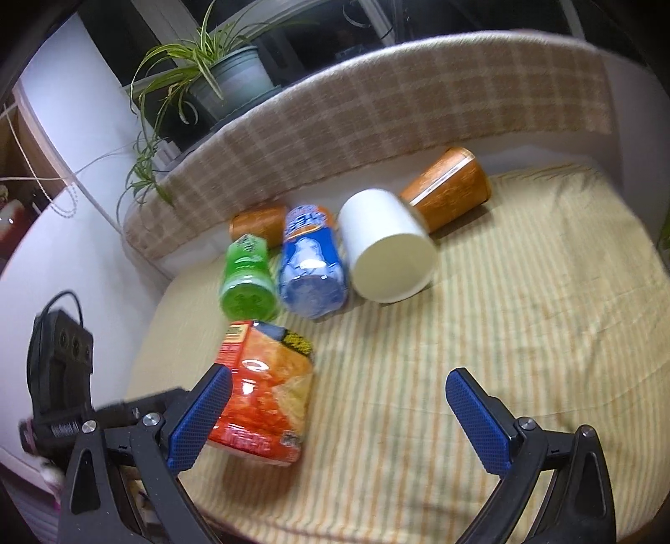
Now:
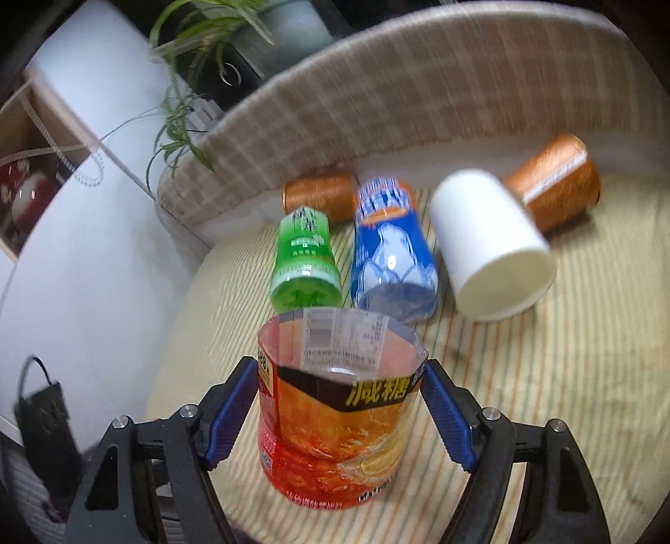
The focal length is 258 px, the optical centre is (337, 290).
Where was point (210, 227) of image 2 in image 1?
[170, 261]
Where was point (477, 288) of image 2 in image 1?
[368, 271]
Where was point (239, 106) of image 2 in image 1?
[194, 149]
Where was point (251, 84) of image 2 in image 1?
[206, 124]
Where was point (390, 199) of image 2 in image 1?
[308, 219]
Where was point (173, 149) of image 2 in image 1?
[141, 187]
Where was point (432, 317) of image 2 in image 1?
[345, 306]
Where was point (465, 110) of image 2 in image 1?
[370, 141]
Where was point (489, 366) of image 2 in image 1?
[394, 335]
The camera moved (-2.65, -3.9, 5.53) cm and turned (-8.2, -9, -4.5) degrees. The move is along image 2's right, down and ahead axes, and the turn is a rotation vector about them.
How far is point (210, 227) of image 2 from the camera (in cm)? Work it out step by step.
Match in image 1: (170, 261)
Lens distortion: too large to triangulate
Depth by eye ≈ 50.1 cm
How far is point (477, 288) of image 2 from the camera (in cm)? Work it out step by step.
Match in image 1: (368, 271)
Lens distortion: too large to triangulate
Depth by eye ≈ 13.5 cm
